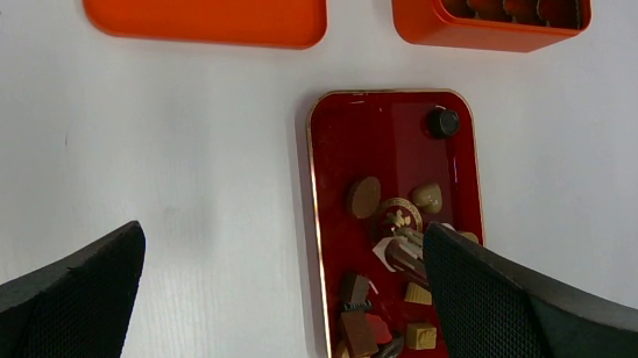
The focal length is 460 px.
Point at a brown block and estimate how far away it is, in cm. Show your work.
Pixel: (420, 334)
Endpoints: (406, 336), (436, 336)
Span in pixels = 436 − 406 = 30 px
Actual span ≈ 2.6 cm
Distance = focal length × actual span / span in pixels = 460 × 2.6 / 30 = 39.9 cm
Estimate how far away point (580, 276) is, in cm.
49.0
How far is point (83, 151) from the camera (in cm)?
31.3
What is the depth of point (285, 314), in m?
0.364
